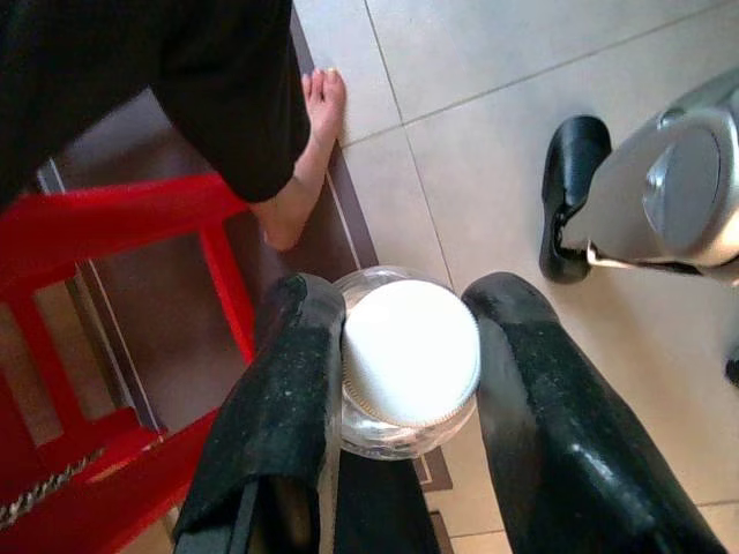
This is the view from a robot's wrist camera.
The distance from the camera to the white lid at pixel (410, 352) comes out to 9 cm.
The Euclidean distance from the tiled floor at pixel (520, 139) to the white lid at pixel (410, 352) measures 58 cm.
Relative to the camera, the tiled floor at pixel (520, 139) sits at a depth of 60 cm.
The actual distance between the spot at (482, 107) and the spot at (352, 327) is close to 58 cm.
